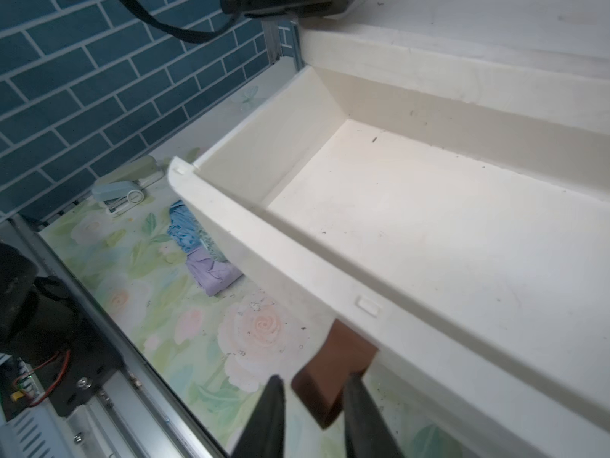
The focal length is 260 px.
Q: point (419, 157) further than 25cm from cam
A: No
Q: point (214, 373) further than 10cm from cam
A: Yes
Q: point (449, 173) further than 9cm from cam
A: Yes
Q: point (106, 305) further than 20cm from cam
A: Yes
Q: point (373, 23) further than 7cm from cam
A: Yes
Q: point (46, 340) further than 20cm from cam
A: Yes
